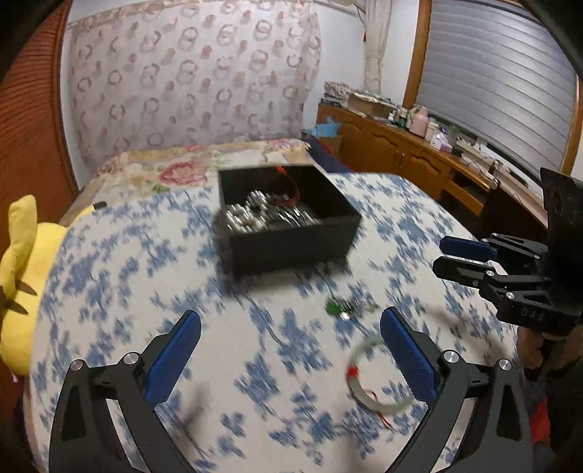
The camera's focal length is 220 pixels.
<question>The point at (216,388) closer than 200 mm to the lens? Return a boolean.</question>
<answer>True</answer>
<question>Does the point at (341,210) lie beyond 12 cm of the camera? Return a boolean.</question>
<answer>True</answer>
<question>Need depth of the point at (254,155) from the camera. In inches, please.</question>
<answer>Approx. 45.8 in</answer>
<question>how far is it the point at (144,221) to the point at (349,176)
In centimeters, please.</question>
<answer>Approx. 37.0 cm</answer>
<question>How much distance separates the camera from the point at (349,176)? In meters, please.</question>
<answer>Approx. 0.419 m</answer>
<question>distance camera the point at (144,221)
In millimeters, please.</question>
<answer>Approx. 254 mm</answer>
